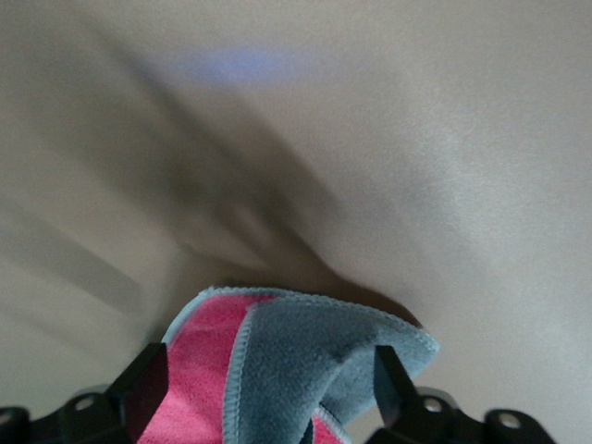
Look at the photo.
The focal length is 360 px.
Operator: What depth does the camera see the towel seen at (277, 362) at (cm)? Roughly is fine.
Robot: 14 centimeters
Operator: Determine whether the spot at (203, 18) is located at a distance greater than 20 centimeters from the camera. Answer yes or no.
Robot: No
Operator: Is the separation between the spot at (367, 237) and the camera under 30 centimeters? Answer yes or no.
Robot: Yes
Operator: Give me the depth of the spot at (250, 185). [cm] Roughly is fine.
Robot: 14 centimeters
Operator: Between the spot at (46, 363) and the spot at (22, 228), which is nearer the lens?
Robot: The spot at (22, 228)
Operator: How far is the spot at (367, 237) away from the towel seen at (277, 362) (cm)? Roughly is fine.
Robot: 6 centimeters
Operator: What is the distance between the camera and the spot at (512, 69) (cm)? Roughly is fine.
Robot: 12 centimeters
